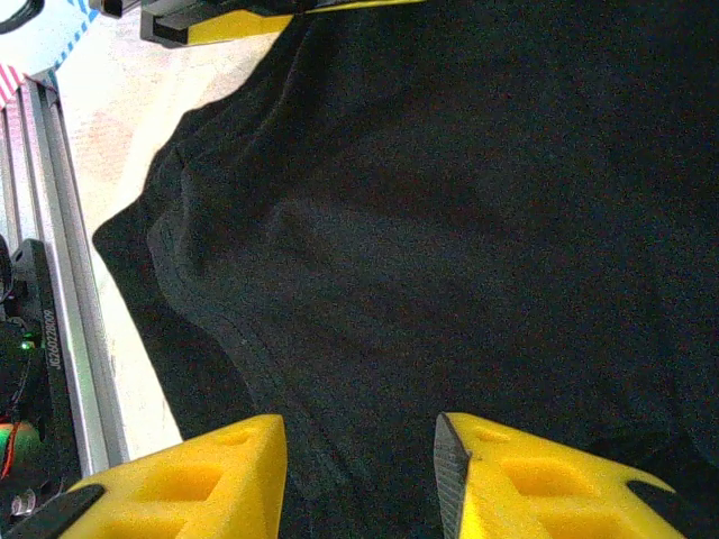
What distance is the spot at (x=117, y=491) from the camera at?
About 6.2 cm.
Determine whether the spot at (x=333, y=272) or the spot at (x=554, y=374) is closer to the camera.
The spot at (x=554, y=374).
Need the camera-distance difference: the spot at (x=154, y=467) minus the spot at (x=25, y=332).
About -21.7 cm.
